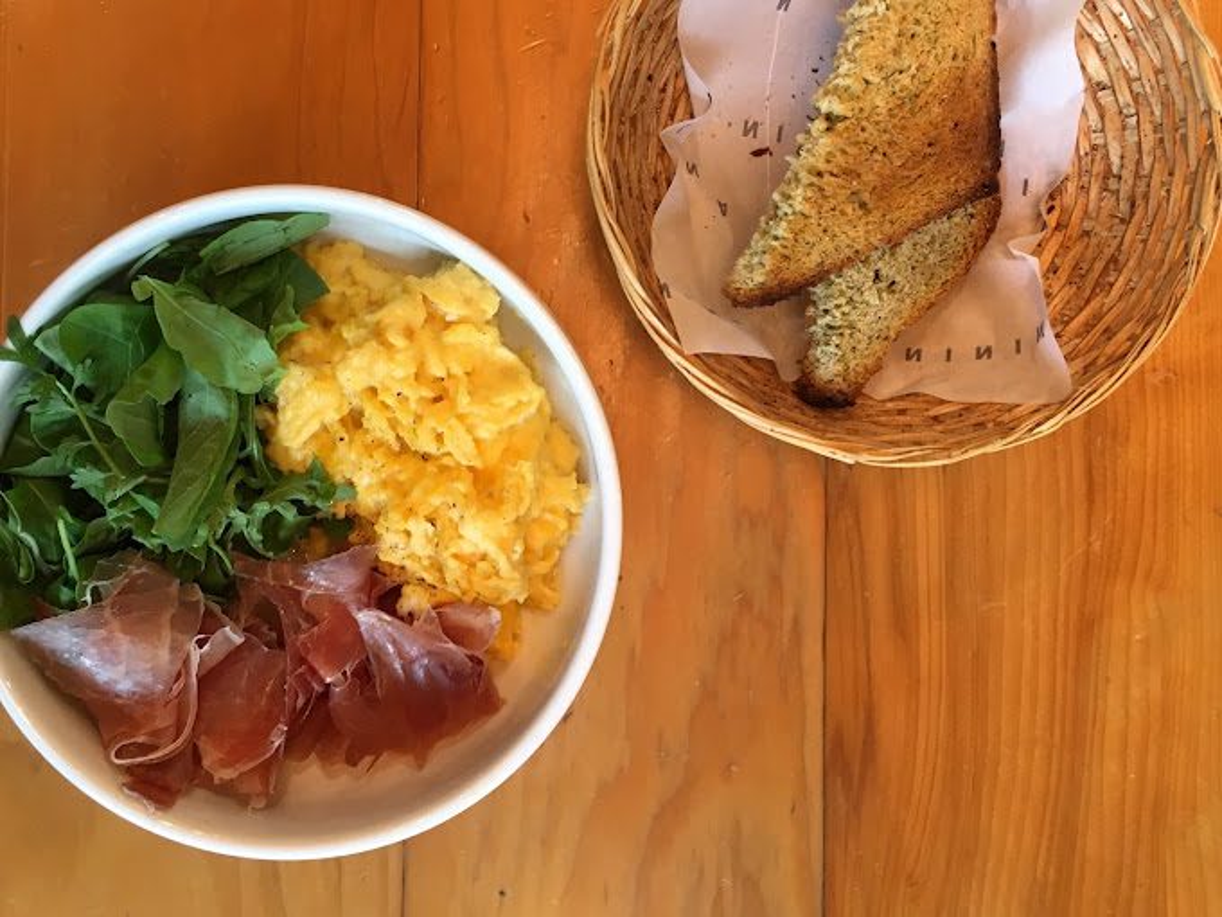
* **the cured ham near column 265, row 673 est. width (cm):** 7
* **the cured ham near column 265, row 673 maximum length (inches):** 5
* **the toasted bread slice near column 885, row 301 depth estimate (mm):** 656
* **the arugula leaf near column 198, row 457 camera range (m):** 0.57
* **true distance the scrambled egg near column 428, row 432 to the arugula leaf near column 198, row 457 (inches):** 3
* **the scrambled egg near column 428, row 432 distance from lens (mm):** 584
